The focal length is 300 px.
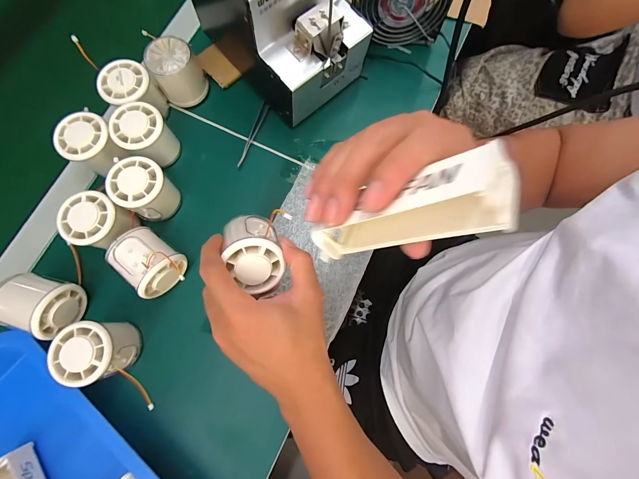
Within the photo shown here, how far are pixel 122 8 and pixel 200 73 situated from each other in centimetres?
70.6

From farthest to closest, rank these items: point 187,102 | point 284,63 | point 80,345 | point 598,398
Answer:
1. point 187,102
2. point 284,63
3. point 80,345
4. point 598,398

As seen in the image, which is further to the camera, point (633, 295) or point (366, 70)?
point (366, 70)

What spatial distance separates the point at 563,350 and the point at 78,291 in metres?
0.452

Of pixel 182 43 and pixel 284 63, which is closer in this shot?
pixel 284 63

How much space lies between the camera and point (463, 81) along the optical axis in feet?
2.285

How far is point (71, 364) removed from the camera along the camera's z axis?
27.9 cm

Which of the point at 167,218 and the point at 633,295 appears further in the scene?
the point at 167,218

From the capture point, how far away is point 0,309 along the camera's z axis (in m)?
0.306

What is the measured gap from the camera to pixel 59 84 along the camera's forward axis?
869 millimetres

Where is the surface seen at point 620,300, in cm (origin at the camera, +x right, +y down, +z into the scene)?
(19.3, 3.9, 19.4)

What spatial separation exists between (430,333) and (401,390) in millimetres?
138

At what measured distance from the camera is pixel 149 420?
0.300 metres

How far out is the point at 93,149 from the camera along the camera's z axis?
32.9 cm

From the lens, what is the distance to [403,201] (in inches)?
5.49

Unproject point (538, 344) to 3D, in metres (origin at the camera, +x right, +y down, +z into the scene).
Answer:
(0.173, 0.083, 0.239)

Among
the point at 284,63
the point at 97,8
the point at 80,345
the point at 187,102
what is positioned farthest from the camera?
the point at 97,8

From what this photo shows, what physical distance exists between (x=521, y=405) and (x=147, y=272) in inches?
13.33

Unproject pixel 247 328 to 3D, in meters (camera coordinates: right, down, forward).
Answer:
(-0.055, 0.069, 0.233)

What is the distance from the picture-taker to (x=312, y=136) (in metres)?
0.393

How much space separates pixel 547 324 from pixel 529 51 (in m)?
0.682

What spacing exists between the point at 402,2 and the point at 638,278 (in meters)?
0.374

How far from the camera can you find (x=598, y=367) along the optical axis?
0.192 metres
